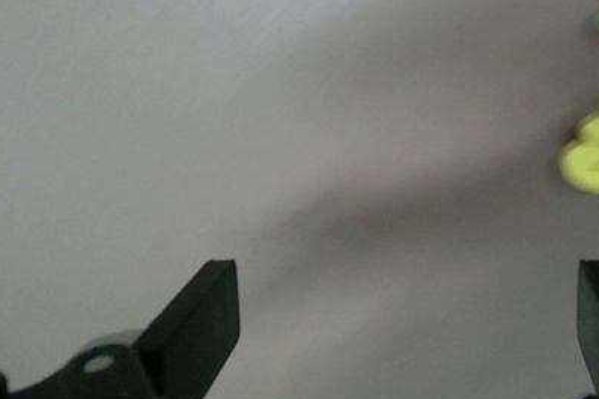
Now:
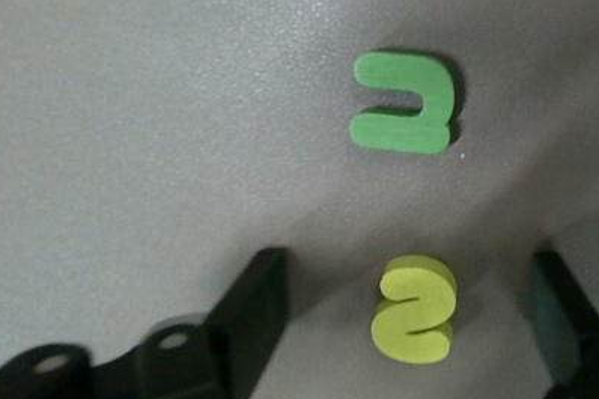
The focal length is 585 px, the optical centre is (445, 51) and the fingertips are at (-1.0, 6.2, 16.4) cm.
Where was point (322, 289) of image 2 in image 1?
[530, 123]
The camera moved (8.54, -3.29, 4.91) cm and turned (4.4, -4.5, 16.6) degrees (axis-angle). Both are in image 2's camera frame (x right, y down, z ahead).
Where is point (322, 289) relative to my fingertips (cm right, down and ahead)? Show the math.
In image 1: (530, 123)
Lens distortion: small
Without the rotation = (530, 123) rotated by (-4.4, 4.5, -16.6) degrees = (602, 135)
Disparity in x = 602 - 322 = 280 px
Pixels from centre = 602 - 445 = 157 px
Depth = (focal length · move right - pixels from centre · move ahead) / disparity = (585 · 8.54 - 157 · 4.91) / 280 = (4995.9 - 770.87) / 280 = 4225.03 / 280 = 15.1 cm
Right of the camera = (x - centre x) · depth / focal length = (322 - 445) · 15.1 / 585 = -3.2 cm
Down from the camera = (y - centre y) · depth / focal length = (289 - 51) · 15.1 / 585 = 6.1 cm
From the fingertips = (right, down, depth) - fingertips = (-3.2, 6.1, 15.1) - (-1.0, 6.2, 16.4) = (-2.2, -0.1, -1.3) cm
Between the fingers? maybe
